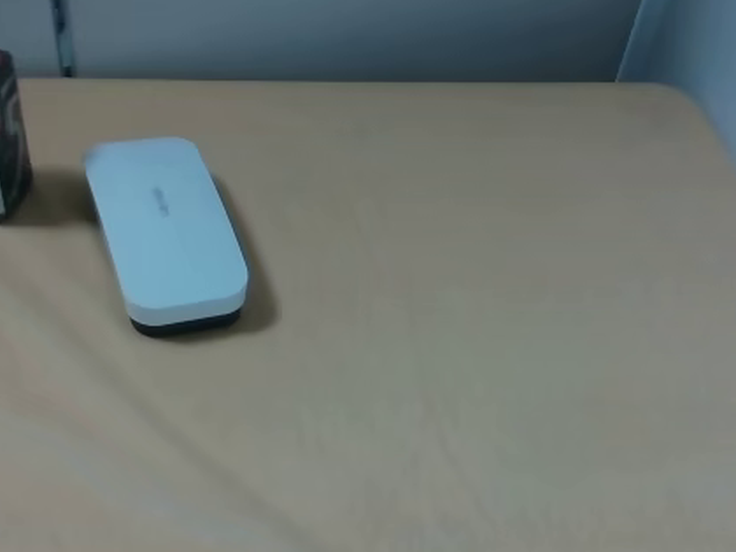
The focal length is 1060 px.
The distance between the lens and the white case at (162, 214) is 21 in.
